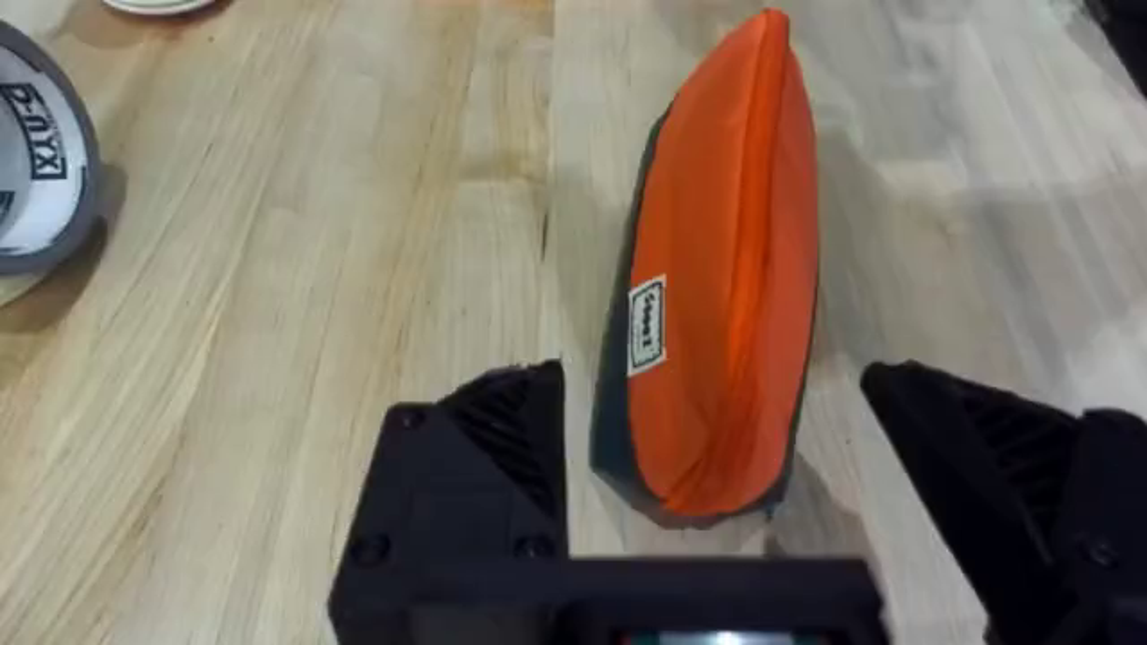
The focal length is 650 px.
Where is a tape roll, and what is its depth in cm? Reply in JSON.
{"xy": [36, 162], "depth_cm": 27.5}
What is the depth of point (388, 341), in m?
0.283
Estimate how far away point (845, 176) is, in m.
0.358
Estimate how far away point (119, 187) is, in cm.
31.1
